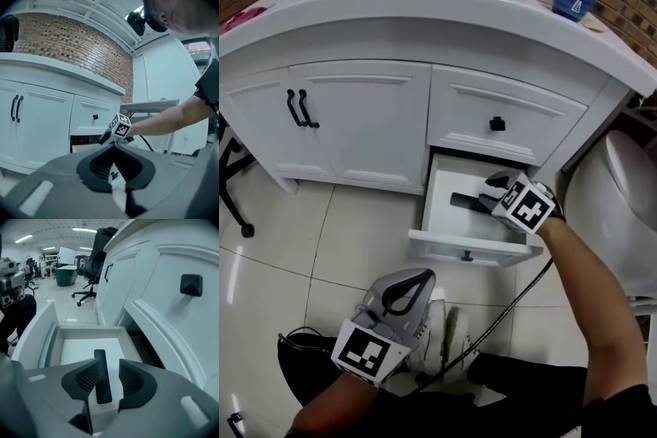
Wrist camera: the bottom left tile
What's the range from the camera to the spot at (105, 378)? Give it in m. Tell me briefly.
Measured from the camera, the spot at (105, 378) is 0.146 meters away.

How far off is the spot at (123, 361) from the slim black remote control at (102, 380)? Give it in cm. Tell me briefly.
Straight-line distance, the slim black remote control at (102, 380) to the spot at (123, 361): 9.9 centimeters.

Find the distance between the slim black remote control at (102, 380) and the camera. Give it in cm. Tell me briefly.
In camera coordinates, the slim black remote control at (102, 380) has a depth of 14.1 centimeters.

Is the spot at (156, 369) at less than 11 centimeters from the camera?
Yep.

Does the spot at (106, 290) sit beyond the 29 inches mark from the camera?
Nope.

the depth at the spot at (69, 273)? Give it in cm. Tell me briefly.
The z-distance from the camera to the spot at (69, 273) is 129.6 centimeters.

